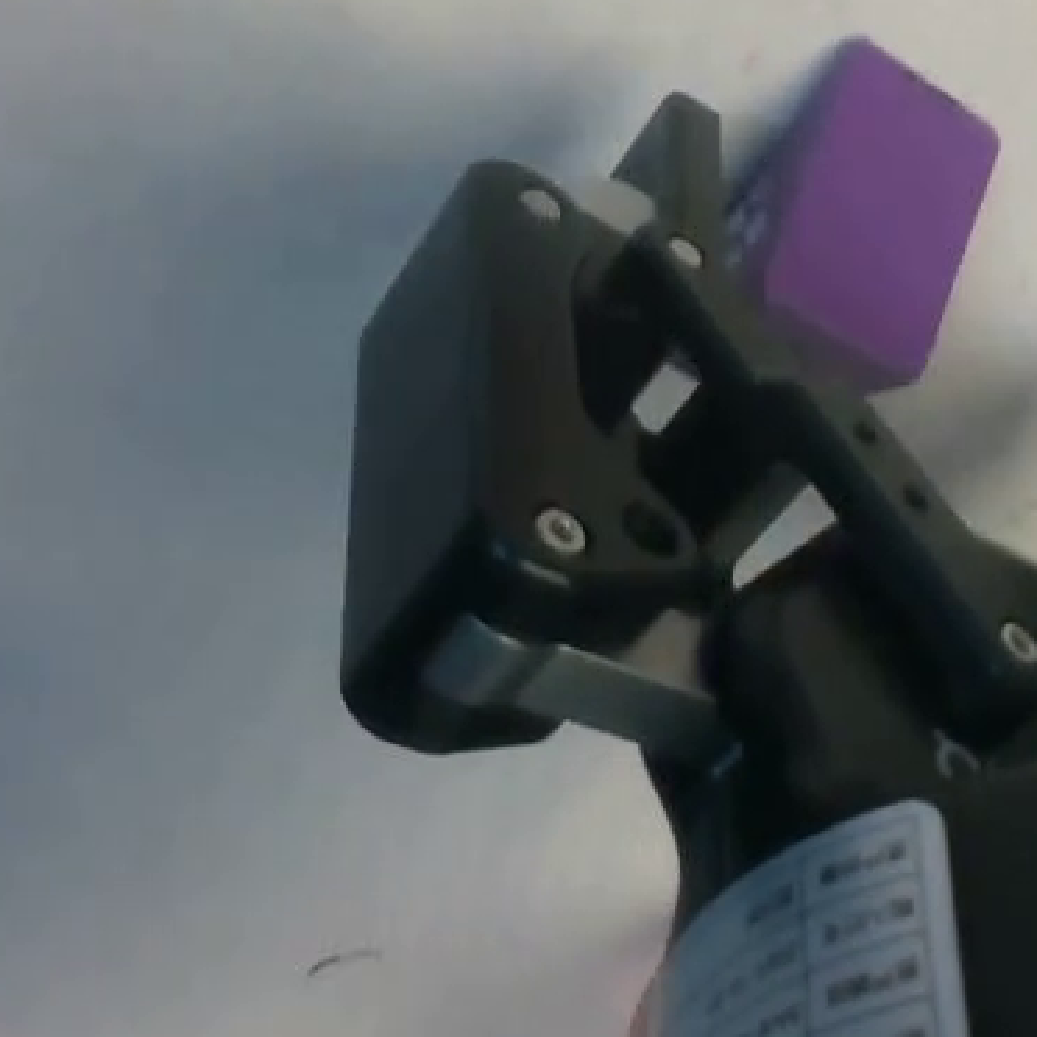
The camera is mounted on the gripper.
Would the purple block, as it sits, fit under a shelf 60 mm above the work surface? yes
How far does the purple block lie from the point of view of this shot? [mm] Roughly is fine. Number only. 235
